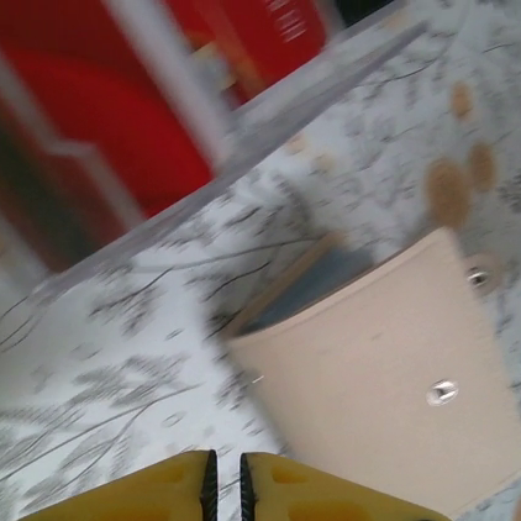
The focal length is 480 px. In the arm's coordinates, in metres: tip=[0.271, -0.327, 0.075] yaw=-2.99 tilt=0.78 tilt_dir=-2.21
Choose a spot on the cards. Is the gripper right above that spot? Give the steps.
Cards: pixel (111, 105)
Going straight down, the gripper lands at: (112, 424)
Gap right in the picture ~ -0.019 m
Gap up in the picture ~ 0.075 m
Picture right, in the arm's axes = (cos(yaw), sin(yaw)) = (cos(-2.99), sin(-2.99)) = (-0.989, -0.151)
Picture up, in the arm's axes = (-sin(yaw), cos(yaw)) = (0.151, -0.989)
Move = gap right * picture right + gap up * picture up = -0.019 * (-0.989, -0.151) + 0.075 * (0.151, -0.989) = (0.030, -0.071) m
Goal = tip + move = (0.271, -0.327) + (0.030, -0.071) = (0.301, -0.398) m
Length of the move = sqrt(0.030**2 + (-0.071)**2) = 0.077 m
Lined up (within 0.02 m)? 0.077 >= 0.02, so no
